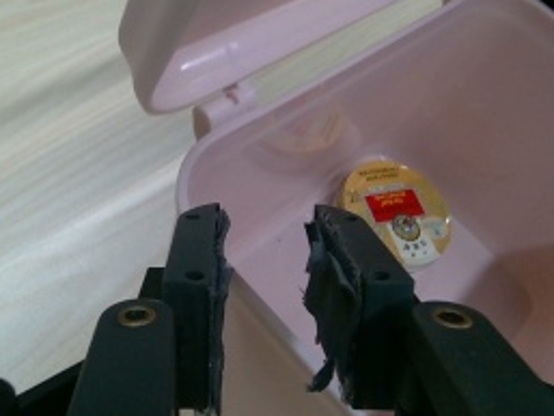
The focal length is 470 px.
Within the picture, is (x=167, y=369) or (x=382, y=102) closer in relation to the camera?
(x=167, y=369)

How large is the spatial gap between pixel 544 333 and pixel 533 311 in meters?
0.013

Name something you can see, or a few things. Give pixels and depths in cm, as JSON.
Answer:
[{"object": "small round packet", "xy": [399, 216], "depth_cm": 27.5}]

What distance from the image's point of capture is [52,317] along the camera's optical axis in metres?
0.210

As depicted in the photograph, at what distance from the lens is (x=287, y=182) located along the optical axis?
0.819ft

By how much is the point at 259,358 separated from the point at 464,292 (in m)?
0.197

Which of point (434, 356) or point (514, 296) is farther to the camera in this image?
point (514, 296)

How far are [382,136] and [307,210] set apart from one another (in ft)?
0.230

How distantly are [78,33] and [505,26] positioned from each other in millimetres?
254

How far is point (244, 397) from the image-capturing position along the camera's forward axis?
168mm

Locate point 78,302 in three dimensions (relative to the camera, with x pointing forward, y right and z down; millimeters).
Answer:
(218, -97, 46)

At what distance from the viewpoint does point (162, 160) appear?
27.6 cm

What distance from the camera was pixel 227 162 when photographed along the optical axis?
16.7 centimetres

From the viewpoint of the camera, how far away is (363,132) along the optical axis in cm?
27.3

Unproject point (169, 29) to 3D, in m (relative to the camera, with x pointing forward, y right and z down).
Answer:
(0.131, -0.031, -0.051)

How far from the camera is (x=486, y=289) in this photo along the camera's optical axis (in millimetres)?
294

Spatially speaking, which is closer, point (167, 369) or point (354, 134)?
point (167, 369)

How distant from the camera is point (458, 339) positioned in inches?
2.68
